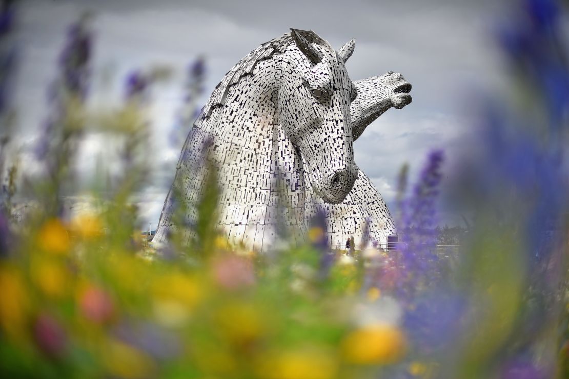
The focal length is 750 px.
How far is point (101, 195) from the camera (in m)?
0.621
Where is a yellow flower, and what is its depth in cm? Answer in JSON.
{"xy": [374, 345], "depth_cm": 52.3}
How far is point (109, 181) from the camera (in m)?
0.620
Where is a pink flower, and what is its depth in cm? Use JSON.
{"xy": [49, 336], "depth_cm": 52.5}
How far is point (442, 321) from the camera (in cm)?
58.4
